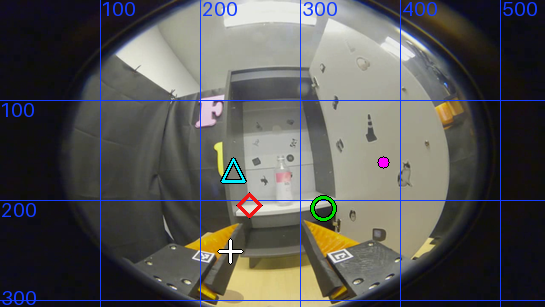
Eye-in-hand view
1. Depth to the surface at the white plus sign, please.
8.3 centimetres.
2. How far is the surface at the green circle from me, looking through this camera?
56.8 centimetres.
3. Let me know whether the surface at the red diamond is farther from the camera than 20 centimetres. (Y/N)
Y.
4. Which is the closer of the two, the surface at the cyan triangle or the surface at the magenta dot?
The surface at the magenta dot.
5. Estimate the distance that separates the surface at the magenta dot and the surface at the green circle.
46.5 centimetres.
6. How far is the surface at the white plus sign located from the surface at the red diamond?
45.5 centimetres.
